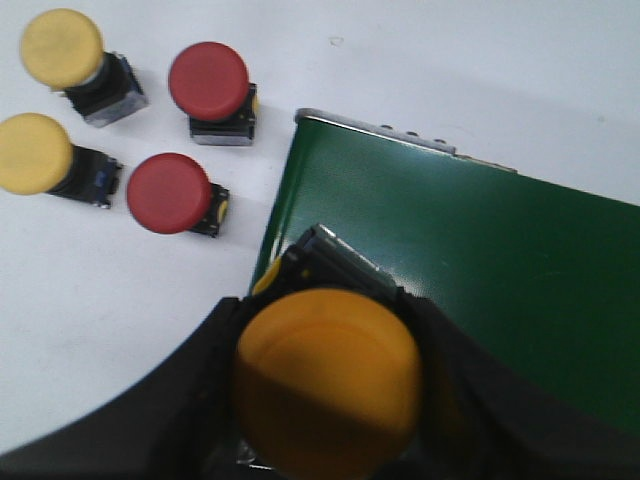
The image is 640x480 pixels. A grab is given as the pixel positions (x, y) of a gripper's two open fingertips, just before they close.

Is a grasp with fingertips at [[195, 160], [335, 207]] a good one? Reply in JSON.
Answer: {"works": false, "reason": "finger_hits_object"}

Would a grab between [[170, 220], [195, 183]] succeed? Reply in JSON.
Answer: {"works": false, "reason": "too_narrow"}

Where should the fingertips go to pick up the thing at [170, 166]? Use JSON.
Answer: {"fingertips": [[149, 251], [215, 153]]}

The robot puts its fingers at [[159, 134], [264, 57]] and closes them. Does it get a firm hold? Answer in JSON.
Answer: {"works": true}

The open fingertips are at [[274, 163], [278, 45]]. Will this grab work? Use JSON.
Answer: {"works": false, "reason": "slips"}

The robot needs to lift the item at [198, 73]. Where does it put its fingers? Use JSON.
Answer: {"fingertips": [[164, 122], [270, 80]]}

